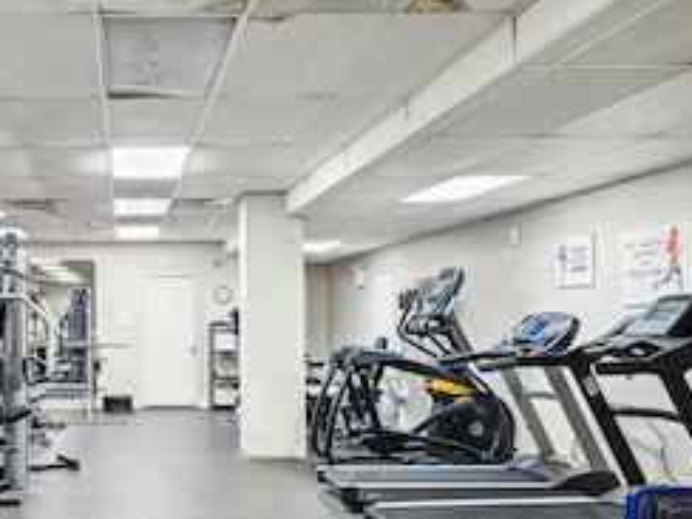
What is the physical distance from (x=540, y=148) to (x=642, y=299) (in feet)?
5.82

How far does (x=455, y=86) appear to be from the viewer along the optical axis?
368cm

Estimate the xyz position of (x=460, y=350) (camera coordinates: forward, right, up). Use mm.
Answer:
(6426, 842, -800)

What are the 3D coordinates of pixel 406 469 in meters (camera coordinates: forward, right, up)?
(5.38, 0.37, -1.56)

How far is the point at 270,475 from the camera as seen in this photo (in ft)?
19.1

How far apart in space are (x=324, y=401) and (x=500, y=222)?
8.67 feet

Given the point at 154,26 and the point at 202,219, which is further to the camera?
the point at 202,219

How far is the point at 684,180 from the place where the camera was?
5.79 meters

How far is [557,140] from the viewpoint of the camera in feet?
15.7

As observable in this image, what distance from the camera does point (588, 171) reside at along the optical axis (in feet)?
19.2

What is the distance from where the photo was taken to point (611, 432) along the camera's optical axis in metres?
4.28

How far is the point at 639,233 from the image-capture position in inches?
241

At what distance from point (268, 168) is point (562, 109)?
224 centimetres

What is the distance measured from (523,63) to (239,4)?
1174 mm

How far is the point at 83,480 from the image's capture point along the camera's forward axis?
17.0 feet

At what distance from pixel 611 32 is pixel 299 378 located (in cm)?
443

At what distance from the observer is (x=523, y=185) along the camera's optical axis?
6225mm

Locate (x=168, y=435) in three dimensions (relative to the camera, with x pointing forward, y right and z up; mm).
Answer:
(7626, -2030, -2004)

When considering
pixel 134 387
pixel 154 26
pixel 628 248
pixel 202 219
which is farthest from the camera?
pixel 134 387

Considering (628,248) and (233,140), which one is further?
(628,248)

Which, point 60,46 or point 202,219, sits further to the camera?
point 202,219

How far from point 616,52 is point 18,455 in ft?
13.9

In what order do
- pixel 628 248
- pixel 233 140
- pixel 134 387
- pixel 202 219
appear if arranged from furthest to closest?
pixel 134 387 > pixel 202 219 > pixel 628 248 > pixel 233 140
